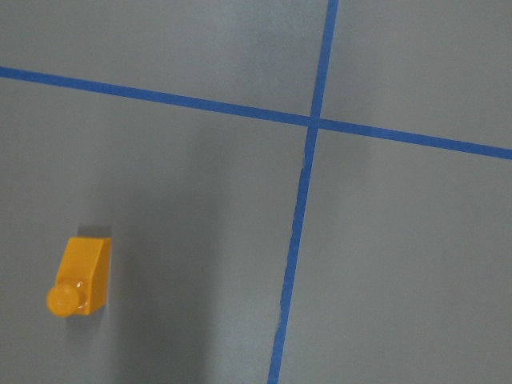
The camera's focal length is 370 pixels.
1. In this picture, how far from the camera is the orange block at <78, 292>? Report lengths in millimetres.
Approximately 302mm.
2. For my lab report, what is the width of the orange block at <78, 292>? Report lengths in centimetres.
Maybe 4.4cm.
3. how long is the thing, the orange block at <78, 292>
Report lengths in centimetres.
close to 6.6cm
